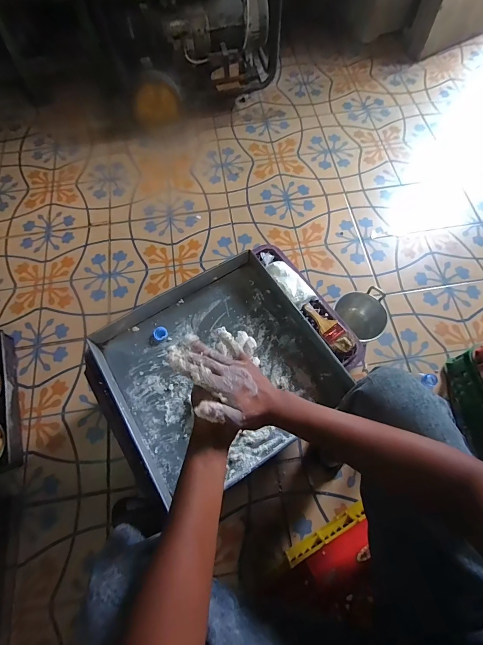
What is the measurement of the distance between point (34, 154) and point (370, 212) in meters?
1.55

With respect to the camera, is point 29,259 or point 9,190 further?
point 9,190

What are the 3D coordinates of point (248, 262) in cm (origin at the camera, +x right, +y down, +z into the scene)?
(1.8, -16.2, 81.6)

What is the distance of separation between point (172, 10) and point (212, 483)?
5.511ft

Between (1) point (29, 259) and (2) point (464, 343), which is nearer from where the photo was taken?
(2) point (464, 343)

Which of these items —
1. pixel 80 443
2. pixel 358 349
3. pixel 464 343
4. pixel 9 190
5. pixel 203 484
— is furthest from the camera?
pixel 9 190

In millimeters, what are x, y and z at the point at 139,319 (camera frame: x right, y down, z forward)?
(-259, -5, 758)

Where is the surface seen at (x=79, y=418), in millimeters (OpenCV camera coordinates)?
(-513, 307, 937)

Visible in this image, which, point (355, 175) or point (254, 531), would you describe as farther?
point (355, 175)

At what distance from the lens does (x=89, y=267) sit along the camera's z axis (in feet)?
3.82

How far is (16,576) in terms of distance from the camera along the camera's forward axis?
2.553ft

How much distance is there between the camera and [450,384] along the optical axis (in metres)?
0.95

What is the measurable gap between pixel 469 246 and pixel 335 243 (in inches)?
20.80

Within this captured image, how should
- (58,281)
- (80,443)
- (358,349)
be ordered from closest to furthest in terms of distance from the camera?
(358,349), (80,443), (58,281)

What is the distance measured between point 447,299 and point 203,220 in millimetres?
988

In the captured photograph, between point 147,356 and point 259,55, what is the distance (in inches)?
64.41

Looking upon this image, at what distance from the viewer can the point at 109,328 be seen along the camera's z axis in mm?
735

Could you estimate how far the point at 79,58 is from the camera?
1.42 meters

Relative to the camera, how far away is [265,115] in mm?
1546

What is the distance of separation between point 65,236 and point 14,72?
0.97 m

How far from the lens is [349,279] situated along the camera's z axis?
3.717 ft

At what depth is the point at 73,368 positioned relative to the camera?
101.0 centimetres

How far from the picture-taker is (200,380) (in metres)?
0.41
